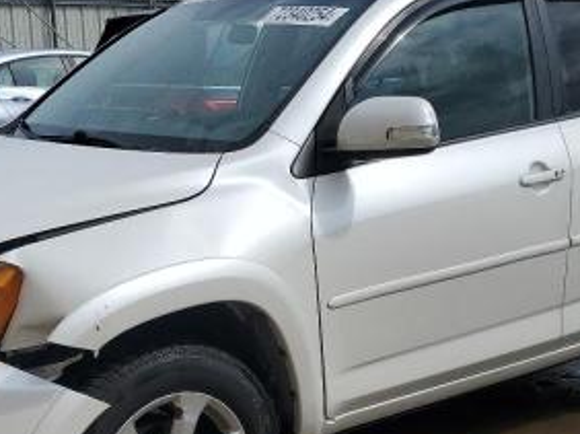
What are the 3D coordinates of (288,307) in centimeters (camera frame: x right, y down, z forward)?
(0, 26, 327)

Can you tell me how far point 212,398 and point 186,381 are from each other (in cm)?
12

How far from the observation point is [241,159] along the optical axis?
334 cm

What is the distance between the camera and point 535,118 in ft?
13.5

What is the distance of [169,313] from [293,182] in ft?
1.98

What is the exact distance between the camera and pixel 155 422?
308cm

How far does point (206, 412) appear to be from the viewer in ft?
10.4

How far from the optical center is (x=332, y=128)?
11.5 feet

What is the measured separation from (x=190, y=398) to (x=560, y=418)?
2.35 metres

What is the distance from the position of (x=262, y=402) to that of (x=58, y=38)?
23.0m

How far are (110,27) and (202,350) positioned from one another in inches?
96.5

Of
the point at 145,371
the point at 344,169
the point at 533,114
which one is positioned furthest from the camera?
the point at 533,114

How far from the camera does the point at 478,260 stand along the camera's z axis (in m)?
3.81

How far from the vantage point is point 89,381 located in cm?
284

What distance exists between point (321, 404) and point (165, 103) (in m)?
1.14

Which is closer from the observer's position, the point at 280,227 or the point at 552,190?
the point at 280,227

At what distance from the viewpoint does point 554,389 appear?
17.4 ft

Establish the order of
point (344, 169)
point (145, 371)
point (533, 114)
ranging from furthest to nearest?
point (533, 114)
point (344, 169)
point (145, 371)

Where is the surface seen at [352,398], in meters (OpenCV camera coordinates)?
(0.19, 0.56, 3.54)

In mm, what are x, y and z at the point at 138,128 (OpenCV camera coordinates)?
(-490, -285, 3740)

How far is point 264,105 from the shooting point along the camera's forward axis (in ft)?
11.7

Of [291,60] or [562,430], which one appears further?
[562,430]

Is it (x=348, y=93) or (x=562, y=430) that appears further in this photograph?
(x=562, y=430)
